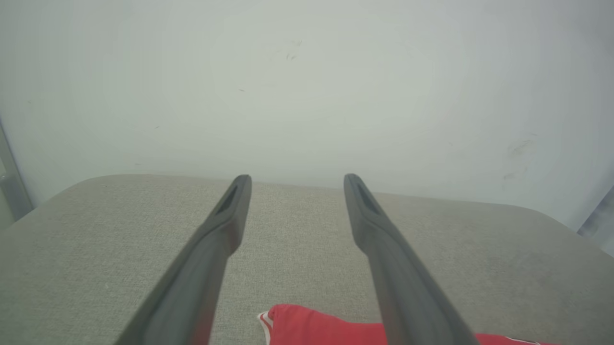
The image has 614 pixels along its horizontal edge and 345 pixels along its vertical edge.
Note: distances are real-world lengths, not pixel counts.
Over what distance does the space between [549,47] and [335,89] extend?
1.903 feet

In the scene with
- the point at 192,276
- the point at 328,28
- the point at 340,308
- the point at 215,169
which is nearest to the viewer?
the point at 192,276

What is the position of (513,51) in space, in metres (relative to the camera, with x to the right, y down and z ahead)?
(0.533, -0.287, 0.582)

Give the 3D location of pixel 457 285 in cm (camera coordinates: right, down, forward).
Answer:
(20.4, 16.5, 31.0)

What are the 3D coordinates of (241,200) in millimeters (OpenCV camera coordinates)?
(-24, 14, 88)

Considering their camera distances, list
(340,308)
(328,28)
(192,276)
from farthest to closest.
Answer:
(328,28), (340,308), (192,276)

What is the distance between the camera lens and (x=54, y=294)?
23.0 cm

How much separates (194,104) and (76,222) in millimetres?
341

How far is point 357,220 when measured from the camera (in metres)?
0.082

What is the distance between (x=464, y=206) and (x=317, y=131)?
0.387 m

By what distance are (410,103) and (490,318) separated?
490 millimetres

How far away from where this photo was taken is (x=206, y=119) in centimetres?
59.0

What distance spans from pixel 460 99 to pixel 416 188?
28.0 centimetres

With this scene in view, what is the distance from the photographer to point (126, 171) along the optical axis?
634 mm

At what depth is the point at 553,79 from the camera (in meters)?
0.620

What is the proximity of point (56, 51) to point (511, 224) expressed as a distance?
3.490ft

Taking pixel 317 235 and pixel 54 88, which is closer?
pixel 317 235

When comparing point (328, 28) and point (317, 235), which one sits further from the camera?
point (328, 28)

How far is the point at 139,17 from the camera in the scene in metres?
0.489

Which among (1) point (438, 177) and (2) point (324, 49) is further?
(1) point (438, 177)

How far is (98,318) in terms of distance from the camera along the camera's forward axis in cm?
21.6

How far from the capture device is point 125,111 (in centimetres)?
56.9

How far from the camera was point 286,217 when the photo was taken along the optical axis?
1.308 ft
